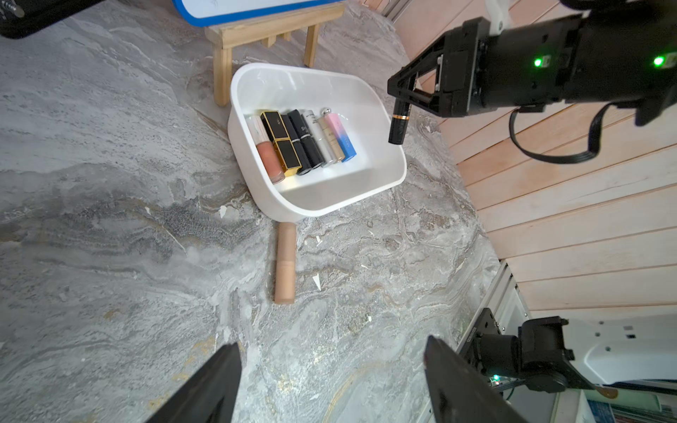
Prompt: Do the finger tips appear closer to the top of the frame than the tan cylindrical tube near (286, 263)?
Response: no

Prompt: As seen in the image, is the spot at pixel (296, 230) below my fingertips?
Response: no

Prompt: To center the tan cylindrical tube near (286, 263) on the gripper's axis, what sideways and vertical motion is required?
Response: left by 4.8 centimeters / down by 6.5 centimeters

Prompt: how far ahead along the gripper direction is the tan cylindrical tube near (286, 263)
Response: about 13.7 centimeters

